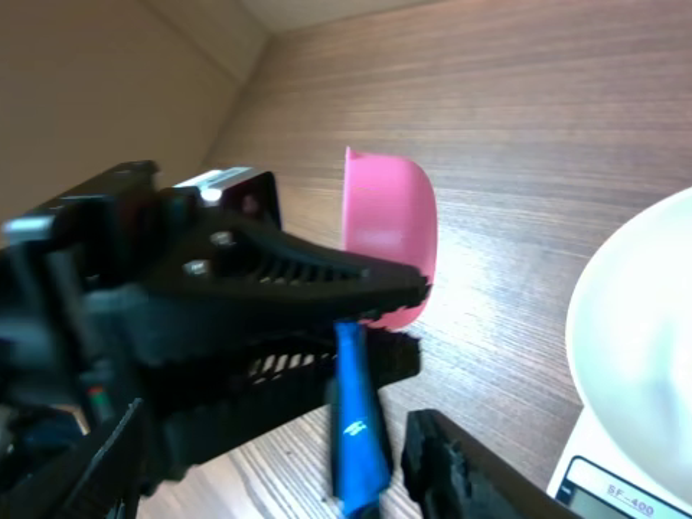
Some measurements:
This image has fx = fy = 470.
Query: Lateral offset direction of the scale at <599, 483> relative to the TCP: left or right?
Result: right
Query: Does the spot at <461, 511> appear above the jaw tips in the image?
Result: no
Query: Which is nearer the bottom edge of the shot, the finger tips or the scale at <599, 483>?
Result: the scale at <599, 483>
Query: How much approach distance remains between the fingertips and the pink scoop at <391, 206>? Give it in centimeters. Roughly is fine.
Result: 7
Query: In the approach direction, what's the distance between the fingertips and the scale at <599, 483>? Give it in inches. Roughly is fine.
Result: 5
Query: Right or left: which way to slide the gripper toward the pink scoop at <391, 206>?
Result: right
